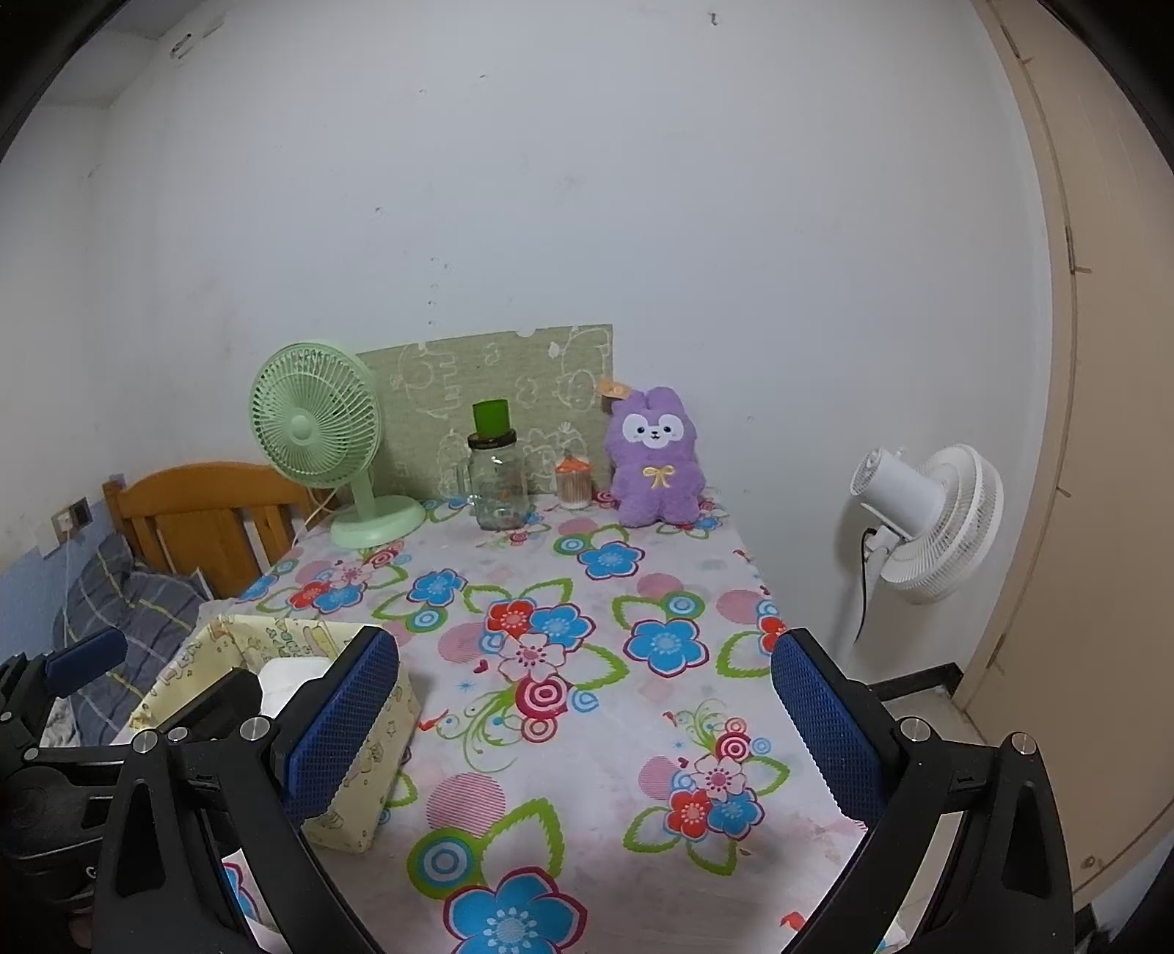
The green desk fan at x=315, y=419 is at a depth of 20.4 inches.
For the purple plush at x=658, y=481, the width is 4.8 inches.
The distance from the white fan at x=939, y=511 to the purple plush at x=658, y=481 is 18.6 inches.
